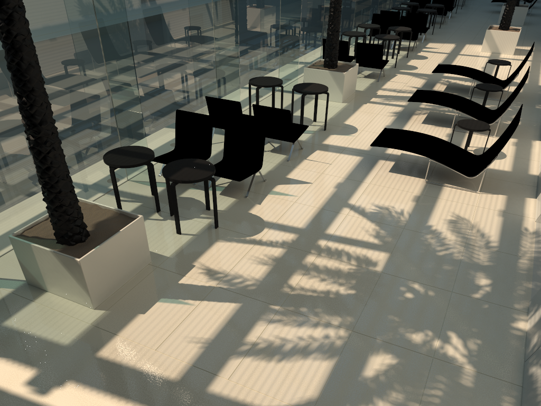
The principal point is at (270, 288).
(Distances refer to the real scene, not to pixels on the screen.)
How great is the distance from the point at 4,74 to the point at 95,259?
239cm

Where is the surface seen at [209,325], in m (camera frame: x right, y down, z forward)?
(-0.63, 0.39, 4.78)

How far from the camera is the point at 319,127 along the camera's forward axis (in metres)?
9.39

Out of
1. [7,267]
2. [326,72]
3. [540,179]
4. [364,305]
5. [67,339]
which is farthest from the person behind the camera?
[326,72]

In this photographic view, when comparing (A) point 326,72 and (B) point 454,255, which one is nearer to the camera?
(B) point 454,255

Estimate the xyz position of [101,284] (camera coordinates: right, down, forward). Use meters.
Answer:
(-1.81, -0.05, 4.94)

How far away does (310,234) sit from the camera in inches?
244

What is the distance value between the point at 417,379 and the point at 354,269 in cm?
175

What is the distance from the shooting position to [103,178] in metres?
6.89

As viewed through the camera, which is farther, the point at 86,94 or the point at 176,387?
the point at 86,94

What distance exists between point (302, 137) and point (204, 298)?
506 centimetres

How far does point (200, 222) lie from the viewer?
6397 millimetres

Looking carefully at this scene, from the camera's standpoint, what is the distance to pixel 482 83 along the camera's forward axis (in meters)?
10.2

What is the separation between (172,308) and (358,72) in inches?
417

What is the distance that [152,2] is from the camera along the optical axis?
678cm

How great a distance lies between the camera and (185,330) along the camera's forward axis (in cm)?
473

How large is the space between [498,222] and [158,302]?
482 centimetres

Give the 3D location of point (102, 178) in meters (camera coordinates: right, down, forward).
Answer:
(-2.51, -1.64, 6.87)

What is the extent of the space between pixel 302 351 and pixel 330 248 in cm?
189

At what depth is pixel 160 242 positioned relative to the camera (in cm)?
600

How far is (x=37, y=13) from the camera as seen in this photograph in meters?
5.23

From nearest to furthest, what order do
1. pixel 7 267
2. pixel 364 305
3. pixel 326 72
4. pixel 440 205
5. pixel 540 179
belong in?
pixel 364 305 < pixel 7 267 < pixel 440 205 < pixel 540 179 < pixel 326 72

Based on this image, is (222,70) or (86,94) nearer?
(86,94)
